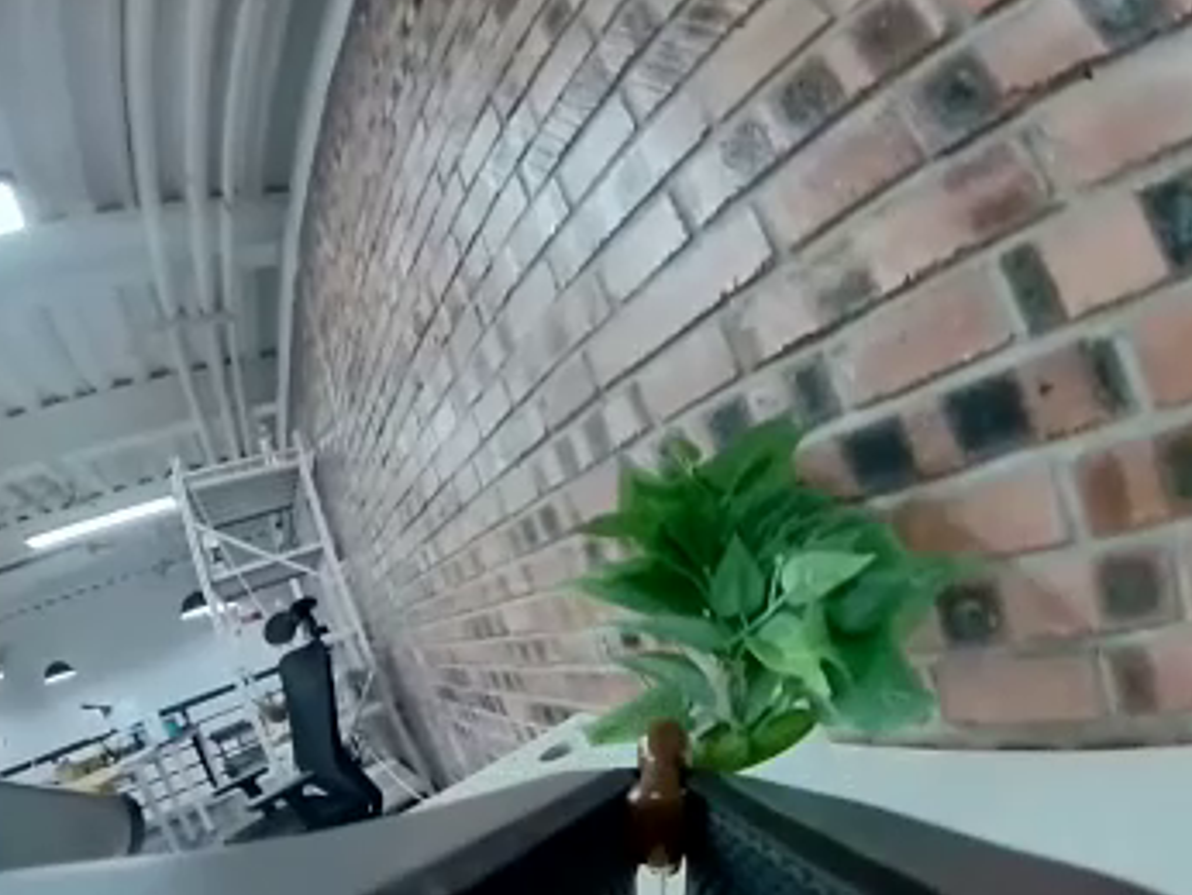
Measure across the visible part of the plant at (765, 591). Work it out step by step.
Real span ≈ 19.4 cm
Endpoints: (751, 427), (780, 753)
Span in pixels = √((780 − 751)² + (753 − 427)²) = 327 px
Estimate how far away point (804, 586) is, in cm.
25.3
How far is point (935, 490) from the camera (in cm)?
31.1
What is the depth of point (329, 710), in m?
1.542
